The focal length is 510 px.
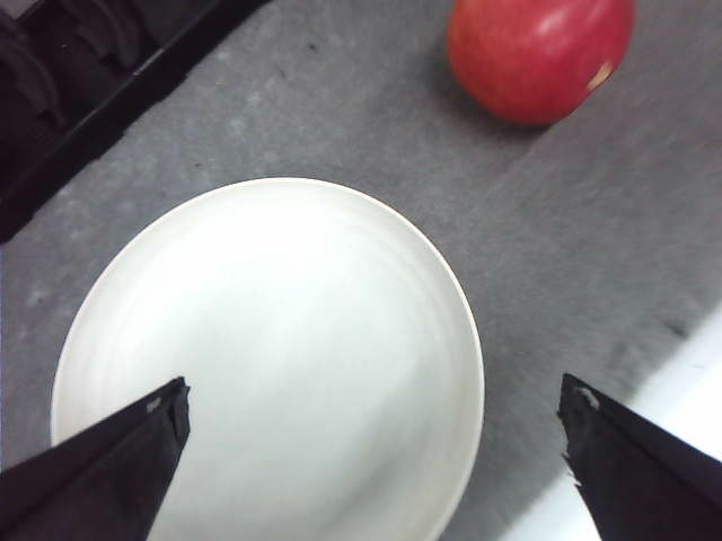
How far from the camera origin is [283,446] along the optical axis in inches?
9.68

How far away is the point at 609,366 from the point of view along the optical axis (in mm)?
234

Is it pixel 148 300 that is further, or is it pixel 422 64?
pixel 422 64

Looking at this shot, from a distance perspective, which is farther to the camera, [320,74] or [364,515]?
[320,74]

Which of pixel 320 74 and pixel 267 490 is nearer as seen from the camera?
pixel 267 490

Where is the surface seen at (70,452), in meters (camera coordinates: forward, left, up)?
(0.088, 0.052, -0.031)

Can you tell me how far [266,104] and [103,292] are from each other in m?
0.141

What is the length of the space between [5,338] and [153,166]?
0.130m

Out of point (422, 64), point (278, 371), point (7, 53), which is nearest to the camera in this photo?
point (278, 371)

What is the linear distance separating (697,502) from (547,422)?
0.536 ft

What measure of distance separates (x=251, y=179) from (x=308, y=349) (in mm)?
107

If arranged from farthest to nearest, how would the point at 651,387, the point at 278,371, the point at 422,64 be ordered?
1. the point at 422,64
2. the point at 278,371
3. the point at 651,387

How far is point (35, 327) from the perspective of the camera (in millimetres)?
294

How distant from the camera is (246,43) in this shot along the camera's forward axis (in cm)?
32.3

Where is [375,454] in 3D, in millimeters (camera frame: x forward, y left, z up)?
(237, 0, -86)

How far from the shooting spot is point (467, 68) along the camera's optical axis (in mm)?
238

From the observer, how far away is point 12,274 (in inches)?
12.07

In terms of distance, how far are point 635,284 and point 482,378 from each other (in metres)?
0.088

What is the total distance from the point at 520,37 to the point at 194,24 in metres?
0.198

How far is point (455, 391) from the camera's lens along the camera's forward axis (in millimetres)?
230

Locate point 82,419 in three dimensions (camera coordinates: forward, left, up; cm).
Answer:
(25.5, 14.5, -7.5)

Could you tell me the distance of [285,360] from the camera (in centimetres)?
25.8

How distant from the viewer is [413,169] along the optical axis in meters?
0.278
